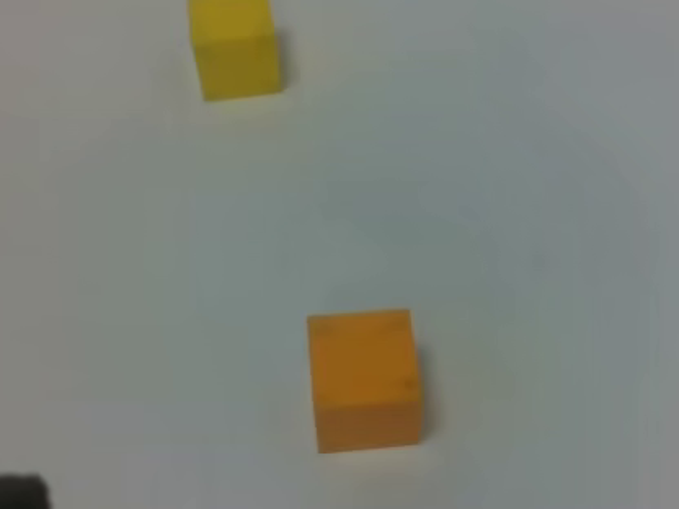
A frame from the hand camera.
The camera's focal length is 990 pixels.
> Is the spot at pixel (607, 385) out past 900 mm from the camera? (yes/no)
no
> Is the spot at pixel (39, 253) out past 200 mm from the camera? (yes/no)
yes
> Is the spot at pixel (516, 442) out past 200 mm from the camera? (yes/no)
yes
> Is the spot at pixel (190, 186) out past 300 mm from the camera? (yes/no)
yes
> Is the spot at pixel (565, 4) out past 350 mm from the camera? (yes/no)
yes
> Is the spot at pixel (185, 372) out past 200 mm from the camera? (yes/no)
yes
